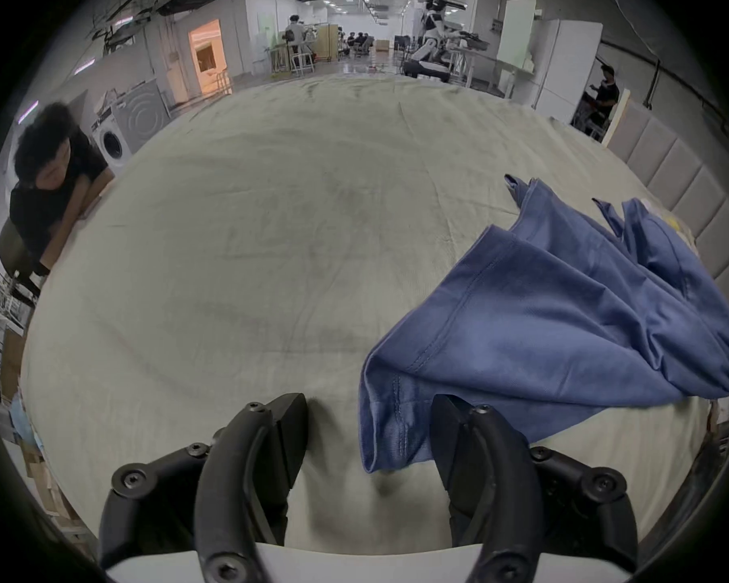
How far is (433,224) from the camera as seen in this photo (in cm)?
16.2

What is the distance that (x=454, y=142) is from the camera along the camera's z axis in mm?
244

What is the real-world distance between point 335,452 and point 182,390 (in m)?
0.097

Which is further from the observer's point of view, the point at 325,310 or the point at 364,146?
the point at 364,146

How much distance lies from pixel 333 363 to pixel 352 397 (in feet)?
0.066

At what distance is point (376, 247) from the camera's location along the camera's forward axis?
5.89 inches

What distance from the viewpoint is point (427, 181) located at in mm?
190

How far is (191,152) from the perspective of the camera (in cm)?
26.4

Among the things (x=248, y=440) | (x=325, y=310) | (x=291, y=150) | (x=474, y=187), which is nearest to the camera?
(x=248, y=440)

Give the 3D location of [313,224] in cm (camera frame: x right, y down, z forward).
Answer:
(-3.7, -4.9, 16.1)

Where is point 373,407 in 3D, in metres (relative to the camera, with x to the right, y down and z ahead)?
(0.004, 0.057, 0.102)

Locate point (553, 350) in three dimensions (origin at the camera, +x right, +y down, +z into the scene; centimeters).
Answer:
(14.5, 4.4, 13.3)

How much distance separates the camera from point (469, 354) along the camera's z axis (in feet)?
0.445

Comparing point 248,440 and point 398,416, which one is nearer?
point 248,440

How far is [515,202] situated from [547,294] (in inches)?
4.10

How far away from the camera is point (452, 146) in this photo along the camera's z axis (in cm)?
23.6

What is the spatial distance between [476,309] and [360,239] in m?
0.092

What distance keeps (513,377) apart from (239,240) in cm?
21.9

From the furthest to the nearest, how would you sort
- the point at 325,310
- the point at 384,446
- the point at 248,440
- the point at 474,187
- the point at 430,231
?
the point at 474,187 → the point at 430,231 → the point at 325,310 → the point at 384,446 → the point at 248,440

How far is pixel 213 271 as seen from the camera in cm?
14.2

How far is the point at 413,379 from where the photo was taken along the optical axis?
13.4 cm

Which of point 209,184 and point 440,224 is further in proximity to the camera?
point 209,184

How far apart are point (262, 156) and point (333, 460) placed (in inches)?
11.53
